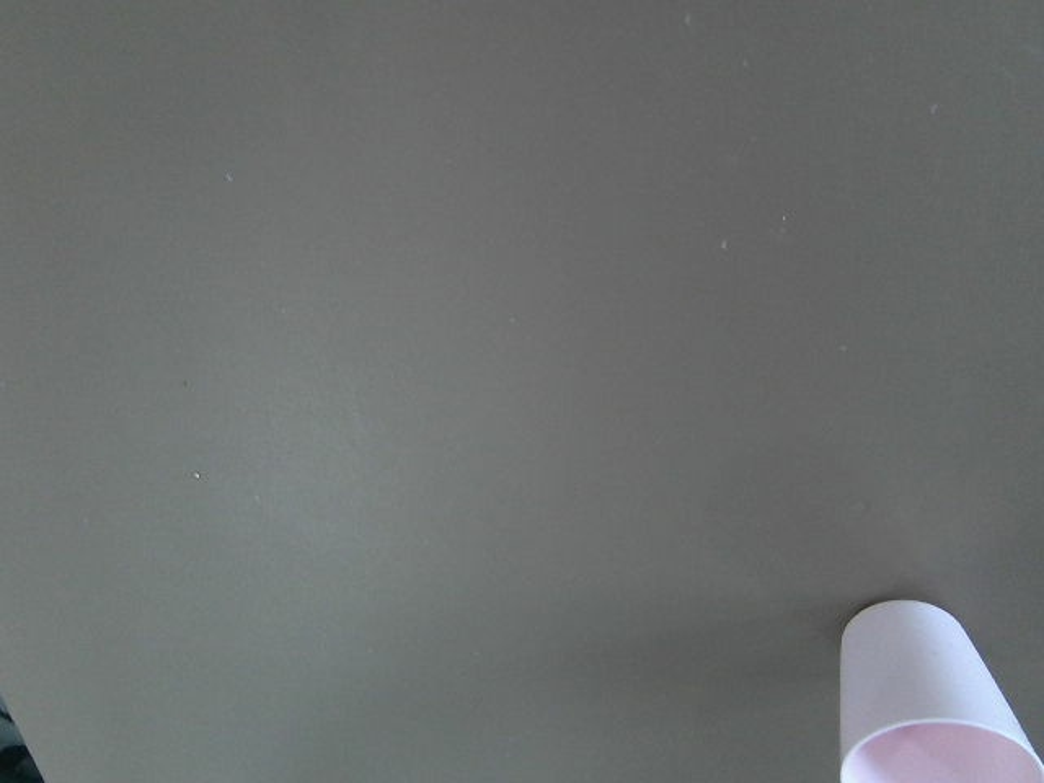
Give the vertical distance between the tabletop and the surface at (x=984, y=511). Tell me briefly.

The surface at (x=984, y=511) is 0 mm above the tabletop.

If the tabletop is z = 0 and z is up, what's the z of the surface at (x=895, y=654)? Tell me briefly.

Measured up from the tabletop, the surface at (x=895, y=654) is at 44 mm.

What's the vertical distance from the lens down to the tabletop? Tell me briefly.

The camera is 318 mm above the tabletop.

